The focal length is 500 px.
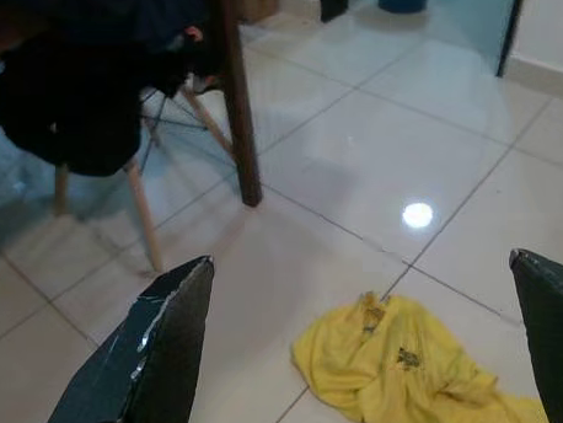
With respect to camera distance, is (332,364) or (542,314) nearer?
(542,314)

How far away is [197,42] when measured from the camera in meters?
0.917

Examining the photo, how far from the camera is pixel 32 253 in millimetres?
1112

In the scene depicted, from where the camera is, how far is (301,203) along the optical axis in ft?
3.830

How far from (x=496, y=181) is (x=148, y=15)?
0.881 m

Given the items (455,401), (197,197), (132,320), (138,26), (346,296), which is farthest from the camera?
(197,197)

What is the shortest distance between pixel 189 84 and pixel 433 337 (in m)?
0.667

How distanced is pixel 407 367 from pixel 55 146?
70.5 cm

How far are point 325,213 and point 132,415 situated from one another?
1.075 meters

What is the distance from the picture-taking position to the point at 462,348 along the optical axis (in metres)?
0.868

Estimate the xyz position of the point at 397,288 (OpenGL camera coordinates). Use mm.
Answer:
(233, -154, -984)

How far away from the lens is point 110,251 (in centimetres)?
110.1

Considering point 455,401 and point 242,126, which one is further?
point 242,126

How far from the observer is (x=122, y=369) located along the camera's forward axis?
0.076m

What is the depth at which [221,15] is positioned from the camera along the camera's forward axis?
0.872 m

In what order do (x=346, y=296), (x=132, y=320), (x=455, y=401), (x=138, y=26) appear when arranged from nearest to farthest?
(x=132, y=320) < (x=138, y=26) < (x=455, y=401) < (x=346, y=296)

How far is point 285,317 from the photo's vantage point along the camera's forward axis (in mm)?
966

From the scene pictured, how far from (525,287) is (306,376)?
0.819 metres

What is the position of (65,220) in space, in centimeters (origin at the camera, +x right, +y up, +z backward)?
(-49.1, -2.0, -117.7)

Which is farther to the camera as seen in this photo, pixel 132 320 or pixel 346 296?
pixel 346 296

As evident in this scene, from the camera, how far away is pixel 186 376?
0.094m

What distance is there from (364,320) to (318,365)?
0.402ft

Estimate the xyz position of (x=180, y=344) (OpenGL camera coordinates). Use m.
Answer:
(-0.018, -0.024, -0.091)
